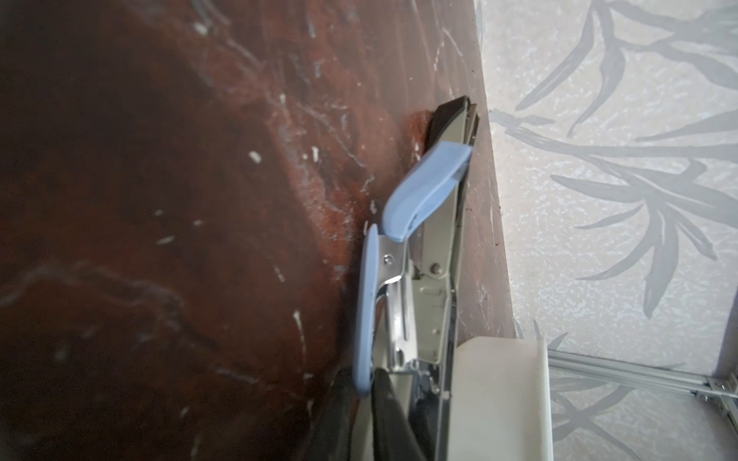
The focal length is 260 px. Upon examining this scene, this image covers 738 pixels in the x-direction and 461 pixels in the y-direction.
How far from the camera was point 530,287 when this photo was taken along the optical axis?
0.626 metres

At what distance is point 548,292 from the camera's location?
60.9 centimetres

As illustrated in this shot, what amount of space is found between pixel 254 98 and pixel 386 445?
0.308ft

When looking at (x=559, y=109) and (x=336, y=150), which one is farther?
(x=559, y=109)

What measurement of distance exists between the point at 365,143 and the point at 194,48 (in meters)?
0.075

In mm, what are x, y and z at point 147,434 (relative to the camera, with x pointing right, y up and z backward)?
(-43, -39, -53)

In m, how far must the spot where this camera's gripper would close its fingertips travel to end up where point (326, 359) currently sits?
0.013

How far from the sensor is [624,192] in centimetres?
45.1

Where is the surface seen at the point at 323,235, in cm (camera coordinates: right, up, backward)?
(-1.4, -0.1, -9.8)

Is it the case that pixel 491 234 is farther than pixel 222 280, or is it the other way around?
pixel 491 234

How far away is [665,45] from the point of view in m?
0.350

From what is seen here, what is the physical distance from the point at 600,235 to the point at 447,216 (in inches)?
21.55

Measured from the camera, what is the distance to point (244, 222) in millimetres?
73

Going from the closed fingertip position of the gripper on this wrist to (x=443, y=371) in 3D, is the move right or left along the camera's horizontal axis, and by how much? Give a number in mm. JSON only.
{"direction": "right", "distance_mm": 38}

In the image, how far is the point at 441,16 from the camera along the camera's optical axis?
239mm

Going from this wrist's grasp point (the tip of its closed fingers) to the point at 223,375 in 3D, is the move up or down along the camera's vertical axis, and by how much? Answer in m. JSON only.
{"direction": "up", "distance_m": 0.016}

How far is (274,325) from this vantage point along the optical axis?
79 millimetres

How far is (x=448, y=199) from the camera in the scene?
15.2 centimetres

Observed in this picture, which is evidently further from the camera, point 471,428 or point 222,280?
point 471,428

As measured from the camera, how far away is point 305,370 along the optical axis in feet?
0.289

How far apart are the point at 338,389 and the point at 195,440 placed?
38 millimetres

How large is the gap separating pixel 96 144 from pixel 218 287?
0.036 metres

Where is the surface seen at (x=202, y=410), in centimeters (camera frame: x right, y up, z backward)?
(-3.7, -4.0, -6.2)

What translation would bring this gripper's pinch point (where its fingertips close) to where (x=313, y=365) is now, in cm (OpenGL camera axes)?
(-1.5, 0.7, 0.3)

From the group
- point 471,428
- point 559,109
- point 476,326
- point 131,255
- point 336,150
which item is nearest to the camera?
point 131,255

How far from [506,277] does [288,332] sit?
0.587 meters

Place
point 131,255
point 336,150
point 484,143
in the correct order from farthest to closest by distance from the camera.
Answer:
point 484,143 > point 336,150 > point 131,255
